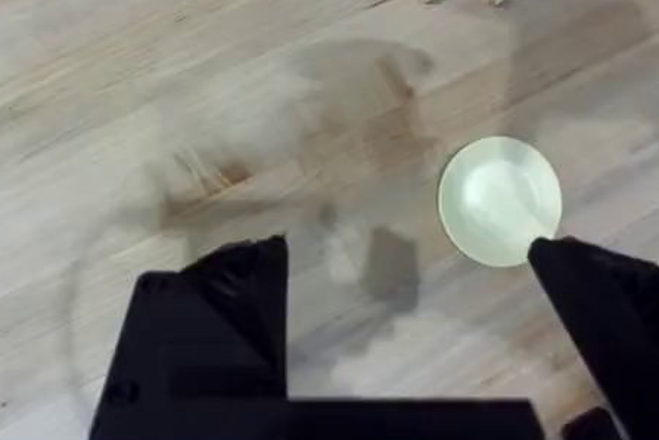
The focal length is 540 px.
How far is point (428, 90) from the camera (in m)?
0.481
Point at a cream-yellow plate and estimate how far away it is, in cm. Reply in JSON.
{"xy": [500, 188], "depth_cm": 47.8}
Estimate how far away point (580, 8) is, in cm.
50.7
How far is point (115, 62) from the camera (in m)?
0.446
